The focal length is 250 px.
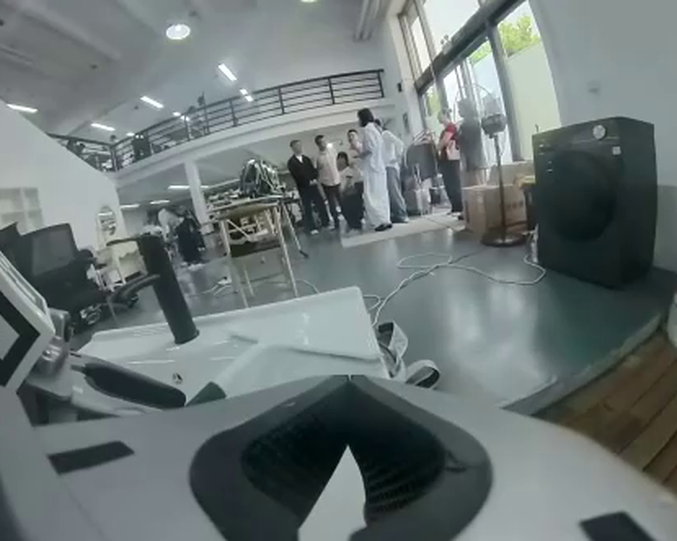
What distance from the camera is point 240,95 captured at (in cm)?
471.1

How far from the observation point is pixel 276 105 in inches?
190.72

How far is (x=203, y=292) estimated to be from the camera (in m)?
2.365

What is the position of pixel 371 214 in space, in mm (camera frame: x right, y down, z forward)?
(432, -752, 3208)

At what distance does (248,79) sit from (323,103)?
189.0cm

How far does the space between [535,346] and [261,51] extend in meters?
6.888

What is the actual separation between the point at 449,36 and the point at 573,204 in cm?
333.2

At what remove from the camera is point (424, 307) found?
1.264 meters

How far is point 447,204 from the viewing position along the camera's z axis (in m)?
3.881

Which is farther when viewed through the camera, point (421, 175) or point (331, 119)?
point (331, 119)

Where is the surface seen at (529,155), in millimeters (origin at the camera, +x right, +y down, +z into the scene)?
(2100, -1252, 2104)

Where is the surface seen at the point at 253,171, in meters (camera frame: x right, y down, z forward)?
(-0.797, -0.905, 2.133)

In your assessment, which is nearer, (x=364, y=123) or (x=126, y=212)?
(x=364, y=123)

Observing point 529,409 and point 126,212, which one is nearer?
point 529,409

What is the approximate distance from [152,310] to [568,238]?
3.389 meters

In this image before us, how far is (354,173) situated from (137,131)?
6.062 m

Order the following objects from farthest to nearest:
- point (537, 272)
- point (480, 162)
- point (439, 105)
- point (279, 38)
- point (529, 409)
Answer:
point (279, 38) → point (439, 105) → point (480, 162) → point (537, 272) → point (529, 409)

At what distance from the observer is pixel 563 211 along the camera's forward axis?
1.027 metres

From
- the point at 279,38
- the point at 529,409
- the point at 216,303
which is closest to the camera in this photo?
the point at 529,409

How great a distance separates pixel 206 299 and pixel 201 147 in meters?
4.539

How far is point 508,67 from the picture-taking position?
1862 millimetres

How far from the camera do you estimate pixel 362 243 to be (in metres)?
2.831

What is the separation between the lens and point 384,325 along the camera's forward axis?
111.1 centimetres
